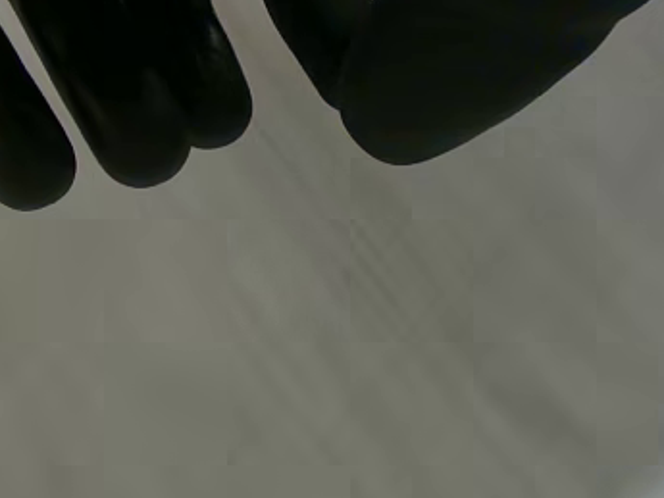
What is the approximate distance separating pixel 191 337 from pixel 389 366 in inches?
5.78

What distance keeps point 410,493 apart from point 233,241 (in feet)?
0.721

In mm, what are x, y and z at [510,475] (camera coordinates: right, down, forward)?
(128, 164, 583)

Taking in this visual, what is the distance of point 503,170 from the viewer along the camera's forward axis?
2.019 feet

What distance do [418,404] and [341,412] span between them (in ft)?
0.190

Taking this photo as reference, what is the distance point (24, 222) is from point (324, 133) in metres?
0.234

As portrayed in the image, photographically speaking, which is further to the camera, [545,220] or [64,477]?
[545,220]

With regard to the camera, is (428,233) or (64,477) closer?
(64,477)

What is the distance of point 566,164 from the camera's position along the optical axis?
62.9 centimetres

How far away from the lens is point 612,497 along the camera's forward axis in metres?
0.599

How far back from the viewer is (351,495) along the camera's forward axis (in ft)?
1.810

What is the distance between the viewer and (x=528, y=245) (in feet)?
2.006

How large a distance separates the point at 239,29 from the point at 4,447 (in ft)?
1.151

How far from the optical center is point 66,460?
0.505 metres

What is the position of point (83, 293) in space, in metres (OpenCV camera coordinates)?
(-0.176, 0.032, 0.522)

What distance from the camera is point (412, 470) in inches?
22.25

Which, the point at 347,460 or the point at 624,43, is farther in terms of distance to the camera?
the point at 624,43

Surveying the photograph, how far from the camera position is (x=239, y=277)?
1.810ft

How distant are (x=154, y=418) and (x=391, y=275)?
202 millimetres

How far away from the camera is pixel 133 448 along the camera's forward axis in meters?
0.518

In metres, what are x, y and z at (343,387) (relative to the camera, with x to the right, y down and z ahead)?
(0.007, 0.100, 0.561)
